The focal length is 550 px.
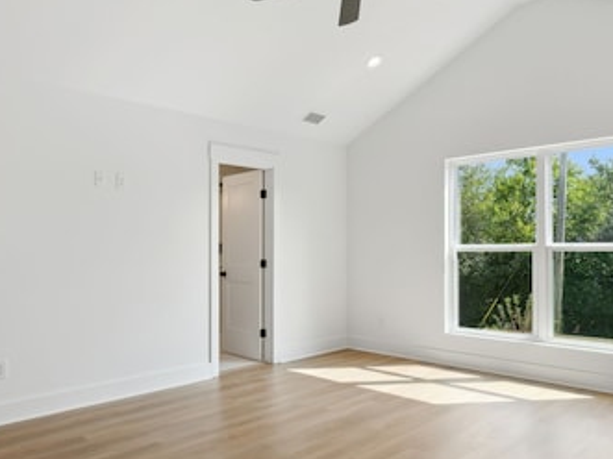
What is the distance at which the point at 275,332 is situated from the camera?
5.85 m

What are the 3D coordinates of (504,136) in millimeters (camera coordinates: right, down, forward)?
(1905, -896, 5512)

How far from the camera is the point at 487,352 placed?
5490 millimetres

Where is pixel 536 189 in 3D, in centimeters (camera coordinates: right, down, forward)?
(218, -37, 543)

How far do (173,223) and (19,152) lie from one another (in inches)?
55.7

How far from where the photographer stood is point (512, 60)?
5.47 meters

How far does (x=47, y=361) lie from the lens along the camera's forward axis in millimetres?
3986

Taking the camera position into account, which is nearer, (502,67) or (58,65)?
(58,65)

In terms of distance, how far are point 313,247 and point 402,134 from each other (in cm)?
161

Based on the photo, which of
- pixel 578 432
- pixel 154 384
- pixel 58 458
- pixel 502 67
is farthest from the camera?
pixel 502 67

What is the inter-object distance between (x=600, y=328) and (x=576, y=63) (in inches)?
92.3

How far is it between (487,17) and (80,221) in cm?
416

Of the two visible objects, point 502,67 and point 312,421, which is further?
point 502,67

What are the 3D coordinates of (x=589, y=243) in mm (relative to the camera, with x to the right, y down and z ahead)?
(2511, 136, 5068)

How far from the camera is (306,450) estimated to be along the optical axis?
10.9 feet

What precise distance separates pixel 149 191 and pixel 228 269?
1.93 meters

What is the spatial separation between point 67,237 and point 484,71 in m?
4.24

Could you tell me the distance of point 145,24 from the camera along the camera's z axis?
12.8ft

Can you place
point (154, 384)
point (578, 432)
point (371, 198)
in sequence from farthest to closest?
1. point (371, 198)
2. point (154, 384)
3. point (578, 432)

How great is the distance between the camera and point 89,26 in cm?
375

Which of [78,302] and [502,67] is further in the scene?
[502,67]

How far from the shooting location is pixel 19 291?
3.86 metres

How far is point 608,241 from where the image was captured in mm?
4974
